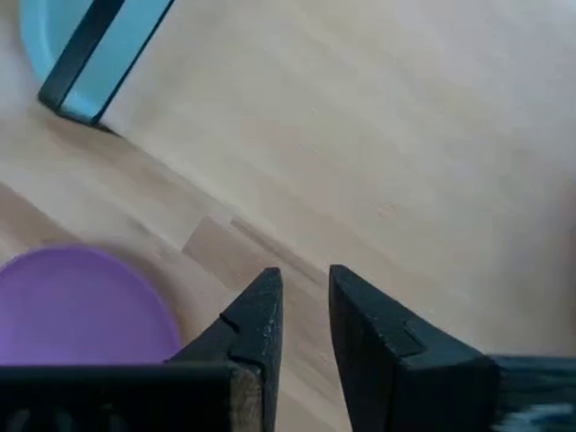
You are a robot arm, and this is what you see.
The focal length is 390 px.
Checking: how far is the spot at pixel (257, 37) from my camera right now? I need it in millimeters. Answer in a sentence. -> The spot at pixel (257, 37) sits about 174 millimetres away.
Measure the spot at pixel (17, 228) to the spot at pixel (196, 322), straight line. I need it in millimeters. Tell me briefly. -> Around 184 millimetres.
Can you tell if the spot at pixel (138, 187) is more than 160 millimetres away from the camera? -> yep
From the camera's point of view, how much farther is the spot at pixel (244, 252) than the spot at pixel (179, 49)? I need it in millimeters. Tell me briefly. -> by 147 millimetres
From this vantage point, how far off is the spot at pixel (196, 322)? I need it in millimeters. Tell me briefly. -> 326 millimetres.
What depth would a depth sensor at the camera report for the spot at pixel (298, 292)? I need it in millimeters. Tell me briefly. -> About 321 millimetres from the camera.
